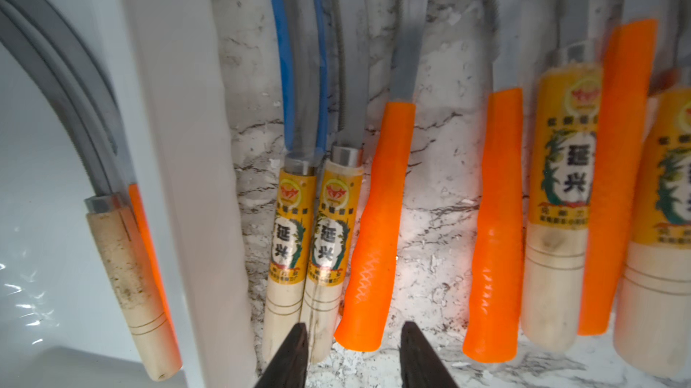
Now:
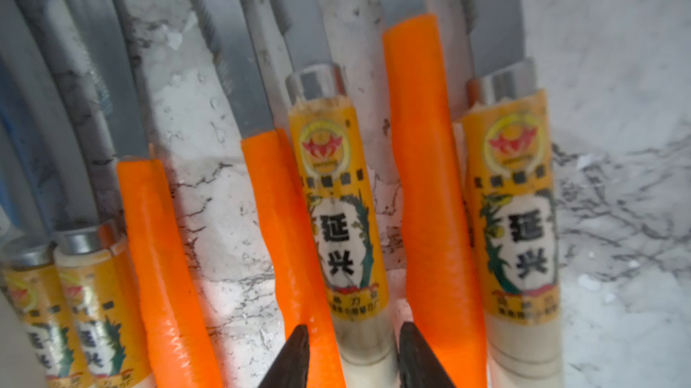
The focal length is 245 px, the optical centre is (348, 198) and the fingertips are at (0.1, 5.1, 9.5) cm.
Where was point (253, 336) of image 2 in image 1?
[423, 260]
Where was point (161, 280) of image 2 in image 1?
[392, 196]
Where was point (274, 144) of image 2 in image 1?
[516, 98]
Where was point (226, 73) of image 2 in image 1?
[498, 43]
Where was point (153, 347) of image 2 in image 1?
[360, 253]
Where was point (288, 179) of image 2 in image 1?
[518, 125]
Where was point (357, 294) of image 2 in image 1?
[583, 208]
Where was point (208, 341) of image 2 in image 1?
[393, 258]
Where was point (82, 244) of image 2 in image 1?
[352, 159]
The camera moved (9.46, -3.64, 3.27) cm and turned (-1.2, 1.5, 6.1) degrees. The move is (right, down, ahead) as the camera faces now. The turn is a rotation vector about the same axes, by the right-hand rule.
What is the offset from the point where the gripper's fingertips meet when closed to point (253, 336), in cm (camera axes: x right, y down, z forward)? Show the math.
Match in image 1: (423, 260)
Lens distortion: small
Corrected for the turn = (423, 260) rotated by (1.2, -1.5, -6.1) degrees = (422, 246)
Shift in x = 422 − 253 = 169 px
Pixels from centre = 422 − 348 = 74 px
Depth = (focal length × move right − pixels from centre × move ahead) ÷ shift = (245 × 9.46 − 74 × 3.27) ÷ 169 = (2317.7 − 241.98) ÷ 169 = 2075.72 ÷ 169 = 12.3 cm
Right of the camera ≈ -4.8 cm
Down from the camera ≈ 6.5 cm
Offset = (right, down, depth) − fingertips = (-4.8, 6.5, 12.3) − (0.1, 5.1, 9.5) = (-4.9, 1.4, 2.8) cm
Is that point where the fingertips would close? no
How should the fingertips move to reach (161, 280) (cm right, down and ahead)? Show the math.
Match in image 1: (392, 196)
Lens distortion: small
Corrected for the turn = (392, 196) rotated by (1.2, -1.5, -6.1) degrees = (385, 187)
Shift in x = 385 − 161 = 224 px
Pixels from centre = 385 − 348 = 37 px
Depth = (focal length × move right − pixels from centre × move ahead) ÷ shift = (245 × 9.46 − 37 × 3.27) ÷ 224 = (2317.7 − 120.99) ÷ 224 = 2196.71 ÷ 224 = 9.8 cm
Right of the camera ≈ -7.5 cm
Down from the camera ≈ 3.1 cm
Offset = (right, down, depth) − fingertips = (-7.5, 3.1, 9.8) − (0.1, 5.1, 9.5) = (-7.6, -2.0, 0.3) cm
Is that point where the fingertips would close? no
